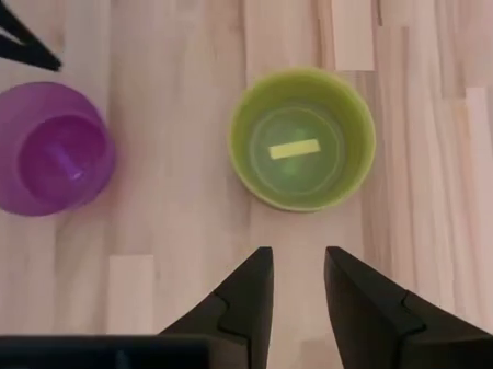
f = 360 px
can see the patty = NO
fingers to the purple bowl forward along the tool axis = 23.0 centimetres
